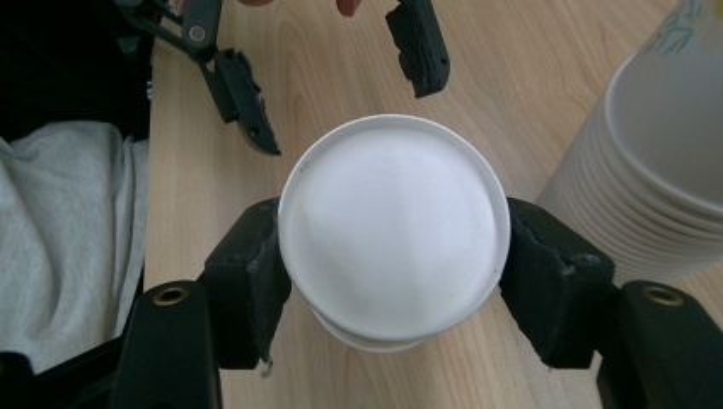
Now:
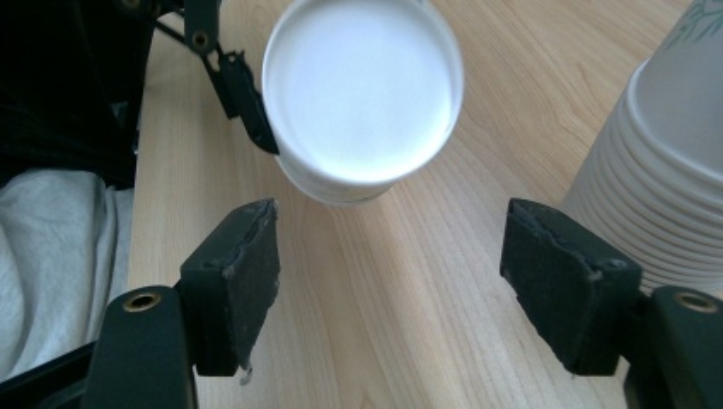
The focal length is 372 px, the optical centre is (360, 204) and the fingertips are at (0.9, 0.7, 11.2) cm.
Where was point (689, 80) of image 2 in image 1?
[653, 94]
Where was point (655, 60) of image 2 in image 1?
[634, 62]
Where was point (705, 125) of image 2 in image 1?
[660, 139]
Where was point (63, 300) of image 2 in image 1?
[89, 255]
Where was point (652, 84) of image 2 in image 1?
[627, 88]
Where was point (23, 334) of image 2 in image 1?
[55, 285]
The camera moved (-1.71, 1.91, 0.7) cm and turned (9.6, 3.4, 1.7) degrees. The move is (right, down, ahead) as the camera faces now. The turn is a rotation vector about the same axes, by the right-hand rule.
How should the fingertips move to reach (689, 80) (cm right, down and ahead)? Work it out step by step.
Match in image 1: (653, 94)
Lens distortion: small
Without the rotation = (653, 94) rotated by (-9.6, -3.4, -1.7) degrees = (607, 155)
Disparity in x = 607 − 689 = -82 px
Pixels from centre = 607 − 360 = 247 px
Depth = (focal length × move right − pixels from centre × move ahead) ÷ disparity = (372 × (-1.71) − 247 × 0.7) ÷ (-82) = (-636.12 − 172.9) ÷ (-82) = -809.02 ÷ (-82) = 9.9 cm
Right of the camera = (x − centre x) × depth ÷ focal length = (689 − 360) × 9.9 ÷ 372 = 8.8 cm
Down from the camera = (y − centre y) × depth ÷ focal length = (80 − 204) × 9.9 ÷ 372 = -3.3 cm
From the fingertips = (right, down, depth) − fingertips = (8.8, -3.3, 9.9) − (0.9, 0.7, 11.2) = (7.9, -4.0, -1.3) cm
Would the fingertips close on that exact spot? no
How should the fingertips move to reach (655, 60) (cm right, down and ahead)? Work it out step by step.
Match in image 1: (634, 62)
Lens distortion: small
Without the rotation = (634, 62) rotated by (-9.6, -3.4, -1.7) degrees = (586, 127)
Disparity in x = 586 − 655 = -69 px
Pixels from centre = 586 − 360 = 226 px
Depth = (focal length × move right − pixels from centre × move ahead) ÷ disparity = (372 × (-1.71) − 226 × 0.7) ÷ (-69) = (-636.12 − 158.2) ÷ (-69) = -794.32 ÷ (-69) = 11.5 cm
Right of the camera = (x − centre x) × depth ÷ focal length = (655 − 360) × 11.5 ÷ 372 = 9.1 cm
Down from the camera = (y − centre y) × depth ÷ focal length = (60 − 204) × 11.5 ÷ 372 = -4.5 cm
From the fingertips = (right, down, depth) − fingertips = (9.1, -4.5, 11.5) − (0.9, 0.7, 11.2) = (8.2, -5.2, 0.3) cm
Would the fingertips close on that exact spot? no
